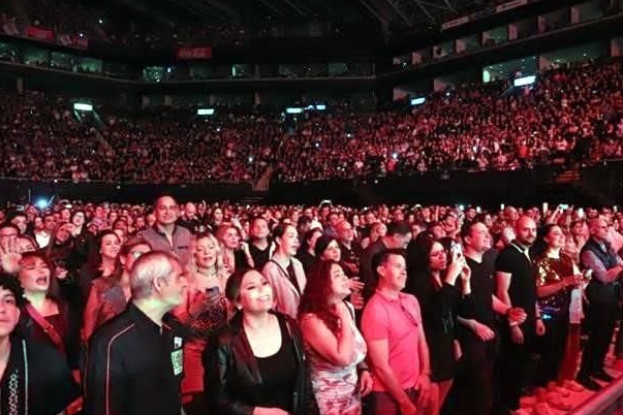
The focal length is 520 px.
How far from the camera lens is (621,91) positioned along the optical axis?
20.0 meters

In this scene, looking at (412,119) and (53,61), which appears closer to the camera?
(412,119)

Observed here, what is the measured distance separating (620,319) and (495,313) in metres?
3.33

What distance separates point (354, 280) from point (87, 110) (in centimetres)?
3691

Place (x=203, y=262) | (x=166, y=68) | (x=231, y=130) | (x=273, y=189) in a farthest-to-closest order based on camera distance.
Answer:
(x=166, y=68) > (x=231, y=130) > (x=273, y=189) > (x=203, y=262)

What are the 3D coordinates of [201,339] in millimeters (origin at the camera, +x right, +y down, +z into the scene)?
(-797, 957, 3772)

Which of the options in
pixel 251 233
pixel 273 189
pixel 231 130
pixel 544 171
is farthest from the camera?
pixel 231 130

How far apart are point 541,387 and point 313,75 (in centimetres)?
3464

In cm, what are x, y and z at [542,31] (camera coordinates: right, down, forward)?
(1203, -917, 2700)

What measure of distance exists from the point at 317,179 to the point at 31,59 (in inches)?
997

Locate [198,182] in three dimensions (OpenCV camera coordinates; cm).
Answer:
(-636, -142, 2924)

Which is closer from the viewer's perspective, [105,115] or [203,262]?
[203,262]

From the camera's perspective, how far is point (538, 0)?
26.5 m

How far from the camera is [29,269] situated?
3426mm

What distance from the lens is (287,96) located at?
1629 inches

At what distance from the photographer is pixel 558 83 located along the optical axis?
23.6m

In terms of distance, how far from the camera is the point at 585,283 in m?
5.84

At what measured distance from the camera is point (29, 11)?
3676 cm

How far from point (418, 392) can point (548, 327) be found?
2.45 metres

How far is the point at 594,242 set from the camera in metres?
5.88

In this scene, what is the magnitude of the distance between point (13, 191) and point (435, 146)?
19.7 meters

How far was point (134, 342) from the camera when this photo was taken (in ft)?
7.20
